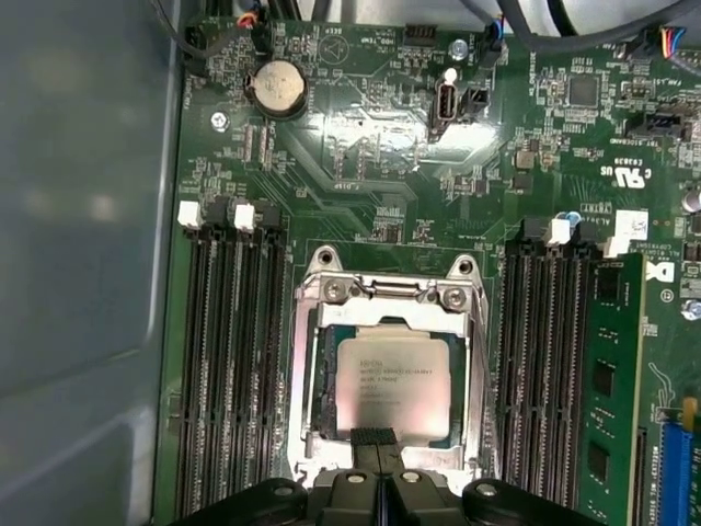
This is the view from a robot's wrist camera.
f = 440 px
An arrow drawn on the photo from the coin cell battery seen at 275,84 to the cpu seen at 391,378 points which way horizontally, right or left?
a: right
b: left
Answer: a
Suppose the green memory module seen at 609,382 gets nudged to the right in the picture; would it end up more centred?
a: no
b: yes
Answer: a
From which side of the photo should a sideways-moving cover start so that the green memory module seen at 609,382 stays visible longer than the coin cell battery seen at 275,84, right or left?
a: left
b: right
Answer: a
